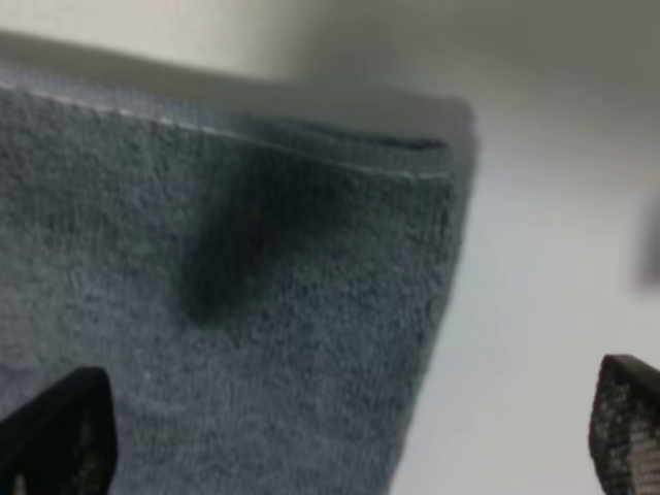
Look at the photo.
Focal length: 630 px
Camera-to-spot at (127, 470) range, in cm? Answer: 17.3
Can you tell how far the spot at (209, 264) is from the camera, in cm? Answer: 14.2
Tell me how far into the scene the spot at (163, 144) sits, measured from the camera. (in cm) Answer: 13.0
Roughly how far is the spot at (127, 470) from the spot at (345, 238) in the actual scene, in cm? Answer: 9.2
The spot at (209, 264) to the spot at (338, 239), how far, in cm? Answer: 3.0
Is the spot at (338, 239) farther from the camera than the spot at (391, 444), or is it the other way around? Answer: spot at (391, 444)
